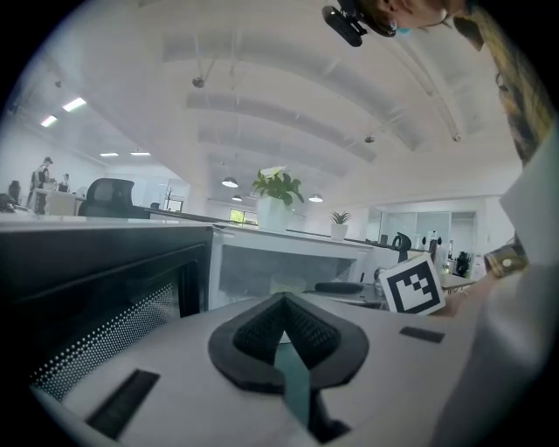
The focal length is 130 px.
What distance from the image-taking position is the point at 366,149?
2913 millimetres

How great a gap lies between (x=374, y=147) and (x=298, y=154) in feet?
7.09

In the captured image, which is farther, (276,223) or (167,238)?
(276,223)

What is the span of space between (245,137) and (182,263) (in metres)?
4.12

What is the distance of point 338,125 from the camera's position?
2496mm

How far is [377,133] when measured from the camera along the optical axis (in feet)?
7.57

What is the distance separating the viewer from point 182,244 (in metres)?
0.11

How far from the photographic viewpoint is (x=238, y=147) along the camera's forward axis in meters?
3.64

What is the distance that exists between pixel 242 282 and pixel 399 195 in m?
4.41

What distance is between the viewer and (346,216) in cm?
38.5

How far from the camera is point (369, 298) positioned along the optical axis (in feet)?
0.48

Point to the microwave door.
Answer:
(97, 288)

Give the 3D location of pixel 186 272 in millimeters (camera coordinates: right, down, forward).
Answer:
(-113, 57, 133)

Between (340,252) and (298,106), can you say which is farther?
(298,106)

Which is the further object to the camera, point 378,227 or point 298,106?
point 378,227

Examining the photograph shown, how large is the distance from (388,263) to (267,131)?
3.80m

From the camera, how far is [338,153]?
131.25 inches

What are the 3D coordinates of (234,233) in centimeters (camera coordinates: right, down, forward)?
(-7.4, 1.3, 20.2)
